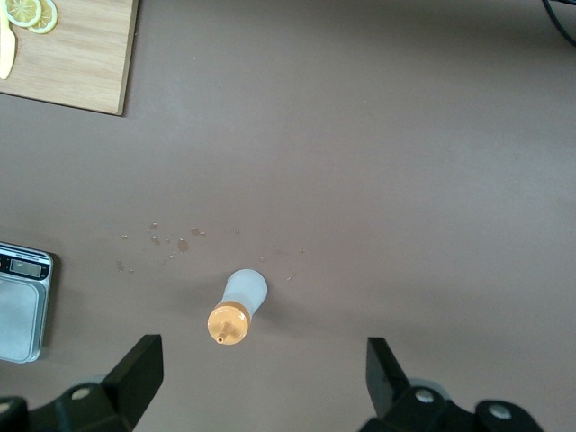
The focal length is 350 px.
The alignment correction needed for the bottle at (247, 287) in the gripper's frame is 5.3 centimetres left and 9.2 centimetres down.
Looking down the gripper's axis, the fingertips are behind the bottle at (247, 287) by 36.8 centimetres.
